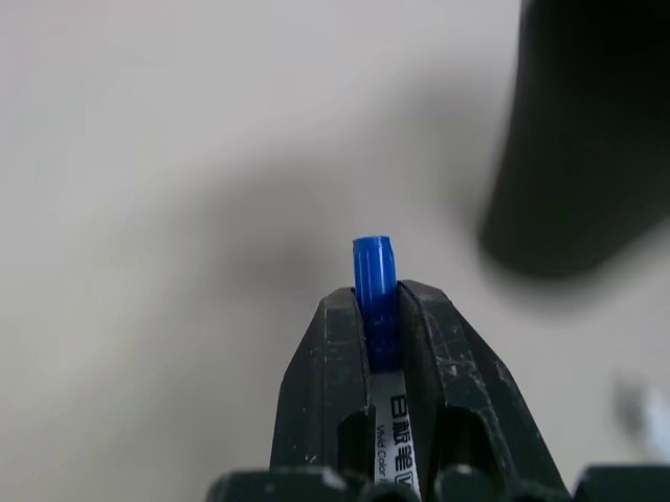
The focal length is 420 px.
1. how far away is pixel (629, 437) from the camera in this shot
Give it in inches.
About 6.1 inches.
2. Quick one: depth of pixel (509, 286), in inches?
Estimated at 7.2 inches.
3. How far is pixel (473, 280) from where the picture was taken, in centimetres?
It's 18.4 centimetres away.
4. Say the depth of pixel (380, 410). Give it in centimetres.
About 9.0 centimetres.
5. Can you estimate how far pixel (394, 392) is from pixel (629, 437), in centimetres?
Looks like 12.3 centimetres.
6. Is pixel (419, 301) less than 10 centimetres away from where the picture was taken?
Yep
